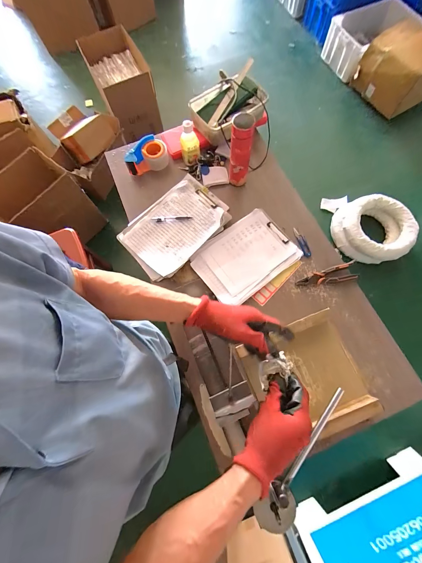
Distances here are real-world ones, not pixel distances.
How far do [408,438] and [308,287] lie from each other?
1.186 metres

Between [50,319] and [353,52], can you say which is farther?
[353,52]

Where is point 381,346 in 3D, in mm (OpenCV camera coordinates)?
(481, 183, 633)

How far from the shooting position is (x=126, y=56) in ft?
4.726

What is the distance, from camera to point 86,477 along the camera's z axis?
0.204 meters

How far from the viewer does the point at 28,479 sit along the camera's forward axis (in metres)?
0.162

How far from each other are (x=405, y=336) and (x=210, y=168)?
1.583 m

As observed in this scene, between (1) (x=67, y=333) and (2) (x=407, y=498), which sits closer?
(1) (x=67, y=333)

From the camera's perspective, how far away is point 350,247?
1289 mm

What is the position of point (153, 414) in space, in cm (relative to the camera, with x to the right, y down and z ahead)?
(-8.1, 18.9, 32.0)

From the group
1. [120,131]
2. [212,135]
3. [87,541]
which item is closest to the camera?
[87,541]

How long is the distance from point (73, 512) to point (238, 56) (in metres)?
2.534

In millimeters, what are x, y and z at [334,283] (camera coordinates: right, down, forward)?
(379, 6, 687)

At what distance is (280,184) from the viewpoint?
90.3 cm

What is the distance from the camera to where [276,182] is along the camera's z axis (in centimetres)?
90.3

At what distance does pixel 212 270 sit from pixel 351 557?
1.088 metres

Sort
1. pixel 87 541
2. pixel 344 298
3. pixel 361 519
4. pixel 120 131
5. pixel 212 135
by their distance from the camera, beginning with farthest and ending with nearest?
pixel 120 131 > pixel 361 519 > pixel 212 135 > pixel 344 298 > pixel 87 541

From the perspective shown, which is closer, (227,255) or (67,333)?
(67,333)

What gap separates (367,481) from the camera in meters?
1.023

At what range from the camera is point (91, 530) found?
0.211m

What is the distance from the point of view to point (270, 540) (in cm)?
82.6

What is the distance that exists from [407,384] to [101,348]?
0.761m

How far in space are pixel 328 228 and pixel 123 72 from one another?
1704 millimetres
